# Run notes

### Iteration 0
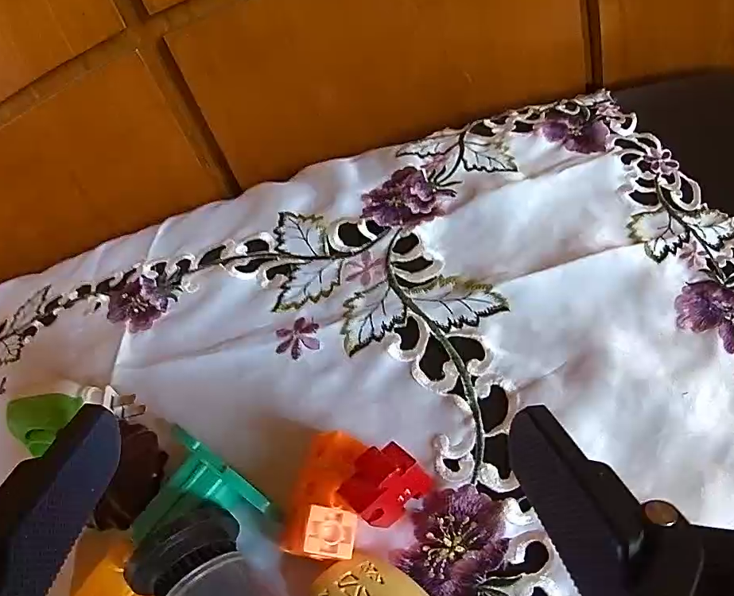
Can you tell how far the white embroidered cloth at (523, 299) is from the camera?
about 261 millimetres

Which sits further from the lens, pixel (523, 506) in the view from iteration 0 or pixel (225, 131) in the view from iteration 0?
pixel (225, 131) in the view from iteration 0


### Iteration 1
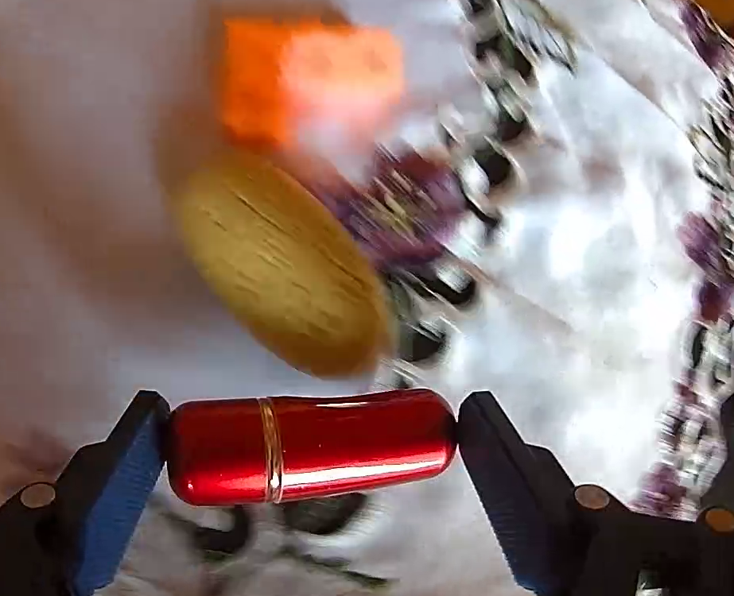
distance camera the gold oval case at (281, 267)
about 134 millimetres

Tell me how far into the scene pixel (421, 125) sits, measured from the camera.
about 184 millimetres

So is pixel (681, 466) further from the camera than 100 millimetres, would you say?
yes


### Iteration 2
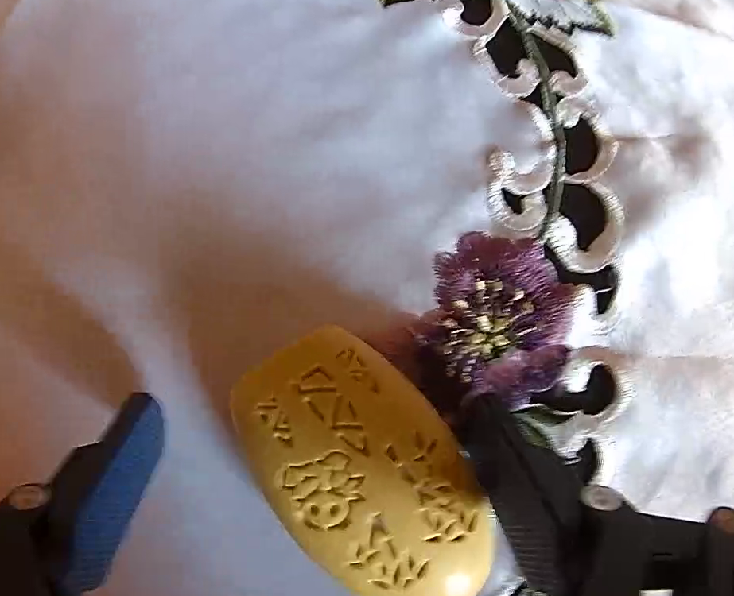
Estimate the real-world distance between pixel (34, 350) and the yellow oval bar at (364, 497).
about 104 millimetres

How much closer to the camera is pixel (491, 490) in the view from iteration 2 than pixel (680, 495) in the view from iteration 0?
75 millimetres

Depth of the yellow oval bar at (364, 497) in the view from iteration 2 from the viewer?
about 93 millimetres

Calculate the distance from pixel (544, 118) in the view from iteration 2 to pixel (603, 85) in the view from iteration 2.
about 32 millimetres

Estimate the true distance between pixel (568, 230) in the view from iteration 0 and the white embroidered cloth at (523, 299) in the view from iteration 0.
about 60 millimetres

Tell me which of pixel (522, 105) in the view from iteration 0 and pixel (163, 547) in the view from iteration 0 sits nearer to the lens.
pixel (163, 547) in the view from iteration 0

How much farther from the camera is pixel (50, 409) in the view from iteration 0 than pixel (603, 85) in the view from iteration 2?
80 millimetres

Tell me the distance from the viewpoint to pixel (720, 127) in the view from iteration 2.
about 147 millimetres

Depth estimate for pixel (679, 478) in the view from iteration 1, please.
about 201 millimetres

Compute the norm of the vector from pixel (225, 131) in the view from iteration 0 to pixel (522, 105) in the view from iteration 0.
about 282 millimetres

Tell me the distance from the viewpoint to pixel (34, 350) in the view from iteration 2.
about 120 millimetres

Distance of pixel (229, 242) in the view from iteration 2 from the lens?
about 130 millimetres

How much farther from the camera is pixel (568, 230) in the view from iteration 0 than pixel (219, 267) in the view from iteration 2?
153 millimetres

